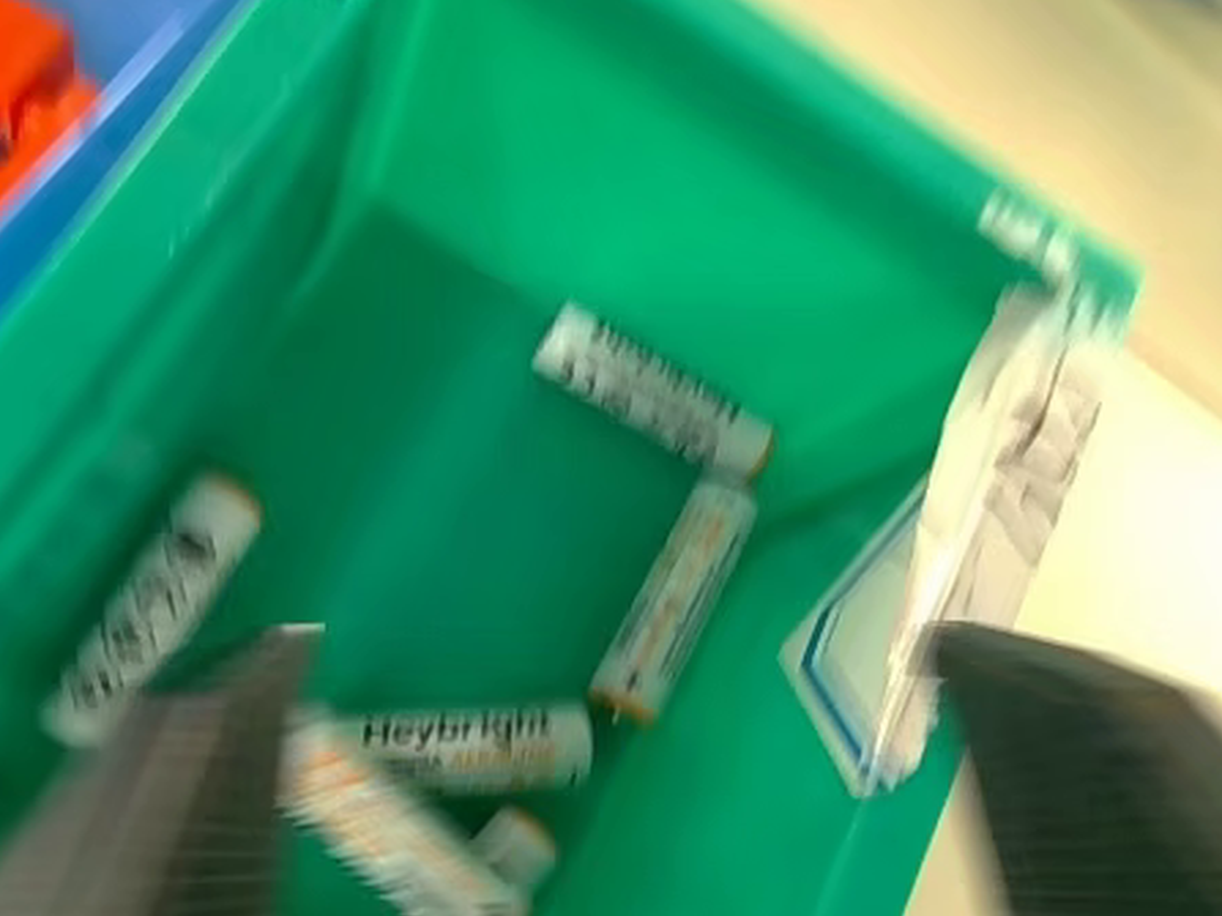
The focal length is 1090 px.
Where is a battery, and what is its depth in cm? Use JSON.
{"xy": [586, 356], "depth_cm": 22.7}
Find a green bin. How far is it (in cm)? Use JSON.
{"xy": [457, 127], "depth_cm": 19.5}
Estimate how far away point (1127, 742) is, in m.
0.070
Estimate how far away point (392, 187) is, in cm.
21.9
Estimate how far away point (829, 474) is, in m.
0.221
